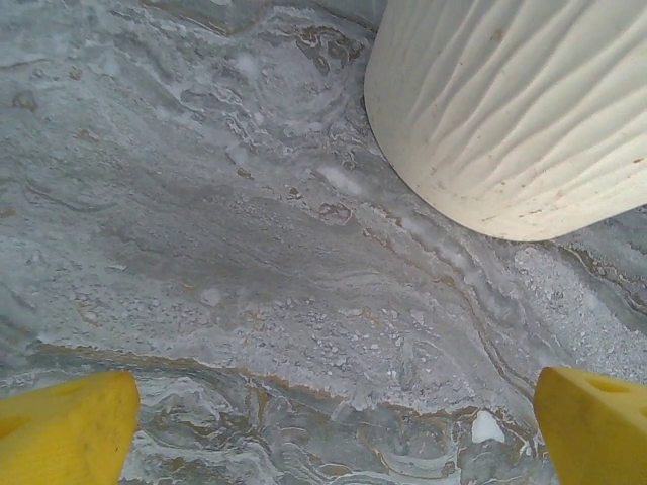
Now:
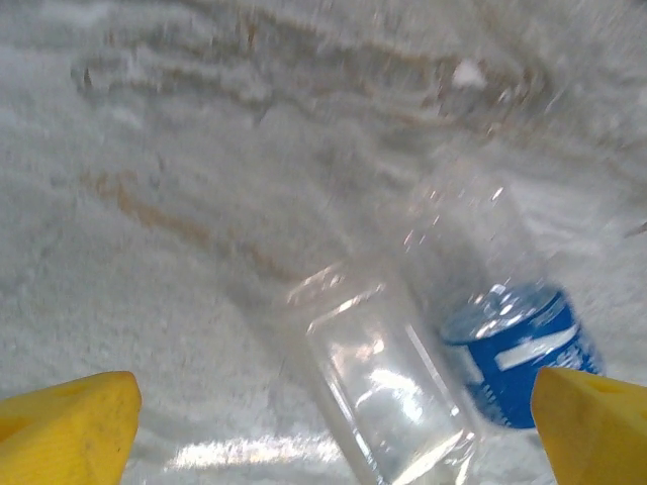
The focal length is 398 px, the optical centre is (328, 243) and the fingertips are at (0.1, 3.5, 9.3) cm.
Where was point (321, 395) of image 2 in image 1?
out of view
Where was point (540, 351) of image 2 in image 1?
out of view
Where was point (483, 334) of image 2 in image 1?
out of view
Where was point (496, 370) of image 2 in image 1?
out of view
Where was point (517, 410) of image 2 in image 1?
out of view
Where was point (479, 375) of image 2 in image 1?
out of view
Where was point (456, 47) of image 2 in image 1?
[471, 399]
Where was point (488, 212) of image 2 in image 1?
out of view
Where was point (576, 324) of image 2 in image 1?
out of view
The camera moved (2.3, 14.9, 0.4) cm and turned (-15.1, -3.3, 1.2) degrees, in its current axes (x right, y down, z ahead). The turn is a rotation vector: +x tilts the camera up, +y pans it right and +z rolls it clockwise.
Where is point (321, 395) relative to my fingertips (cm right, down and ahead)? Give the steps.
Match in image 1: out of view, so can't triangulate
Estimated depth ≈ 20.8 cm
Right of the camera = (x − centre x) × depth / focal length = (321 − 328) × 20.8 / 398 = -0.4 cm
Down from the camera = (y − centre y) × depth / focal length = (395 − 243) × 20.8 / 398 = 7.9 cm
From the fingertips = (right, down, depth) − fingertips = (-0.4, 7.9, 20.8) − (0.1, 3.5, 9.3) = (-0.5, 4.4, 11.5) cm
Between the fingers? no
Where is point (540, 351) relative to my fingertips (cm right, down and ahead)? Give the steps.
Match in image 1: out of view, so can't triangulate
Estimated depth ≈ 16.5 cm
Right of the camera = (x − centre x) × depth / focal length = (540 − 328) × 16.5 / 398 = 8.8 cm
Down from the camera = (y − centre y) × depth / focal length = (351 − 243) × 16.5 / 398 = 4.5 cm
From the fingertips = (right, down, depth) − fingertips = (8.8, 4.5, 16.5) − (0.1, 3.5, 9.3) = (8.7, 1.0, 7.2) cm
Between the fingers? no
